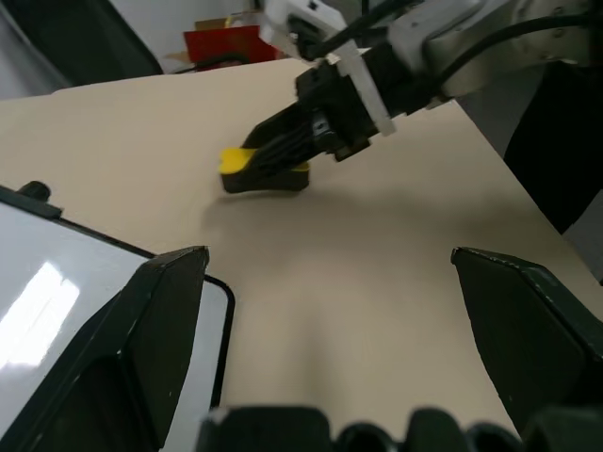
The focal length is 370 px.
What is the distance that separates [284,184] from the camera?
0.303 m

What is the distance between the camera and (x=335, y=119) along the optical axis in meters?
0.248

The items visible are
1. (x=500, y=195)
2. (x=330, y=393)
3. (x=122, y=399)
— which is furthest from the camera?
(x=500, y=195)

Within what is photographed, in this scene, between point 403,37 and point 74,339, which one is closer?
point 74,339

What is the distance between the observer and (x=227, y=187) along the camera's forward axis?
0.956ft

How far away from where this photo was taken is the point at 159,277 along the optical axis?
72 millimetres

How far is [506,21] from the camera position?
0.677 ft

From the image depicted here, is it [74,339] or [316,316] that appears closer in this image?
[74,339]

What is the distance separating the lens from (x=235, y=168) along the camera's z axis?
284 millimetres

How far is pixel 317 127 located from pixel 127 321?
20.5 cm

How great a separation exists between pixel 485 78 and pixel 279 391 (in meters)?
0.219

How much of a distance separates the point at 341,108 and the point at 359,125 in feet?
0.055

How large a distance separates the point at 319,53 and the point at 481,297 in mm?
173

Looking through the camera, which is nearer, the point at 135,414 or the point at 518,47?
the point at 135,414

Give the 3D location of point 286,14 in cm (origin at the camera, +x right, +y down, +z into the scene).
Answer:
(-0.8, -11.8, 20.4)

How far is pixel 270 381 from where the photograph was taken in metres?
0.195

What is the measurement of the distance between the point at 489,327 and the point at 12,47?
49.89 inches

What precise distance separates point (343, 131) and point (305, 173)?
0.188 feet

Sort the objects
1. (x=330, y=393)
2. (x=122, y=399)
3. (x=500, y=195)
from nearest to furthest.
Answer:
(x=122, y=399), (x=330, y=393), (x=500, y=195)

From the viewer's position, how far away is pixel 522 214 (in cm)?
27.1

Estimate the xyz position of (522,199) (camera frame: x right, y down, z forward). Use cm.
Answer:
(17.1, -2.2, 28.5)

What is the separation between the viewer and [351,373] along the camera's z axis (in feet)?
0.633

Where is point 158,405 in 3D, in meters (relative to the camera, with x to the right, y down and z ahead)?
(-0.026, 0.033, 0.067)
